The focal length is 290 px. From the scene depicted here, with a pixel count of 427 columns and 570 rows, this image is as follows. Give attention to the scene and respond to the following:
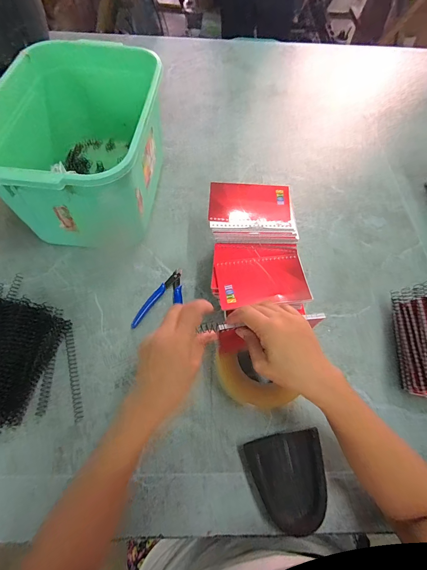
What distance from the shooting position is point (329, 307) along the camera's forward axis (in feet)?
1.64

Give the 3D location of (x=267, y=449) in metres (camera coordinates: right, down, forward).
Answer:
(0.071, 0.217, 0.382)

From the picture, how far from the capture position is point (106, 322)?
477 millimetres

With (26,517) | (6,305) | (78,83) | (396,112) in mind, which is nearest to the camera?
(26,517)

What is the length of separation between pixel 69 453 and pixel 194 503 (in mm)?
180

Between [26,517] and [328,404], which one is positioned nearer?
[328,404]

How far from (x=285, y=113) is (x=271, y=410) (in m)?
0.72

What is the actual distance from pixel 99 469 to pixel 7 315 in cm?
29.0

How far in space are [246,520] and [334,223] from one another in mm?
516

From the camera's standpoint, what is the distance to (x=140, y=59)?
0.53 m

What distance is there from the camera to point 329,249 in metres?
0.56

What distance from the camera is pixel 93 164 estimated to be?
0.63m

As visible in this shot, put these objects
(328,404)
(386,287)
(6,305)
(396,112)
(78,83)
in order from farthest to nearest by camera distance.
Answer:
(396,112) → (78,83) → (386,287) → (6,305) → (328,404)

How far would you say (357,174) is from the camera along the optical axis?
0.66 meters

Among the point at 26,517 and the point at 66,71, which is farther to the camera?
the point at 66,71

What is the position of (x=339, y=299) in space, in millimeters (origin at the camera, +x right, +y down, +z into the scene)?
(222, 26, 508)

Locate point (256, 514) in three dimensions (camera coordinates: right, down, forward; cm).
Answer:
(5.5, 29.1, 36.8)

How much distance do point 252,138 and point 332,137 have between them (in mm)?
201

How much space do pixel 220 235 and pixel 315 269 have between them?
0.669 feet

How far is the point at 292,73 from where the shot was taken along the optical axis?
841mm

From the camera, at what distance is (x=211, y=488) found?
38.2 centimetres

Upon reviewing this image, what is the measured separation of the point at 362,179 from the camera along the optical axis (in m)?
0.65

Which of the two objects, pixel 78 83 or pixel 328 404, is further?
pixel 78 83
